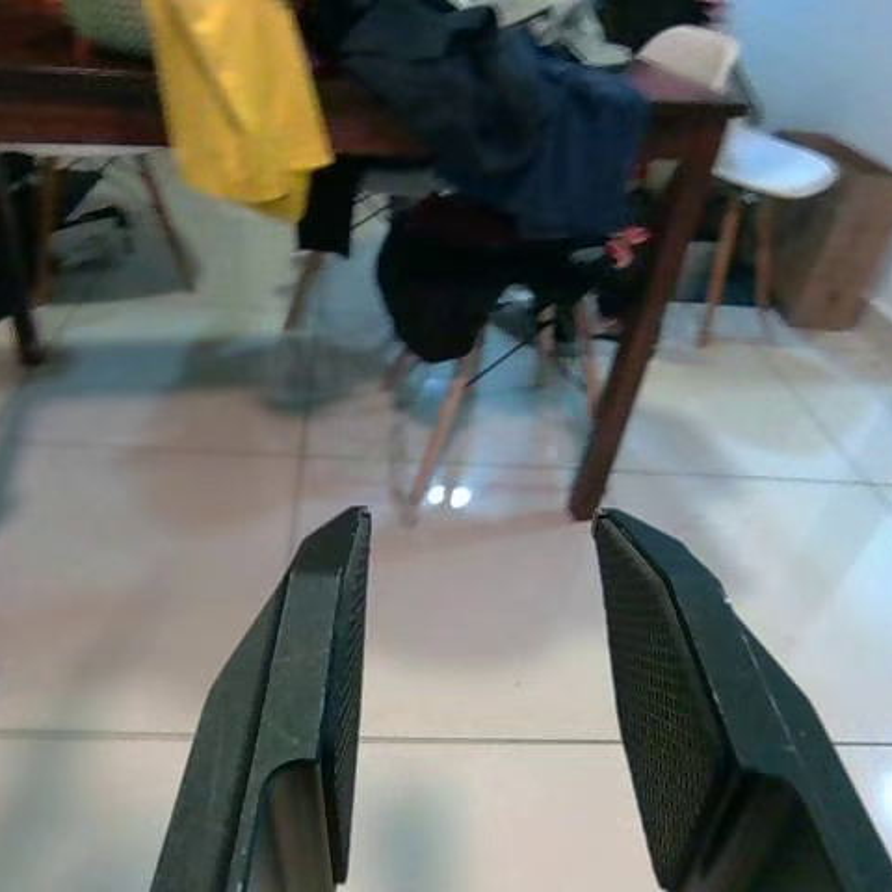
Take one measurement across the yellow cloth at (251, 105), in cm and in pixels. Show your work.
Actual size ≈ 13.7 cm
Endpoints: (166, 122), (318, 93)
Size in pixels = √((318 − 166)² + (122 − 93)²) = 155 px
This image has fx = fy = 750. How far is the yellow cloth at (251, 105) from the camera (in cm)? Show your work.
Distance from the camera = focal length × actual size ÷ size in pixels = 750 × 13.7 ÷ 155 = 66.3 cm
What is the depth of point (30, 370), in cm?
132.5
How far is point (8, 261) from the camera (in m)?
1.224
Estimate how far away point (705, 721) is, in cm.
7.2
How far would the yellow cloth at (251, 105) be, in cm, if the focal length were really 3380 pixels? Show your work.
Distance from the camera = focal length × actual size ÷ size in pixels = 3380 × 13.7 ÷ 155 = 298.7 cm
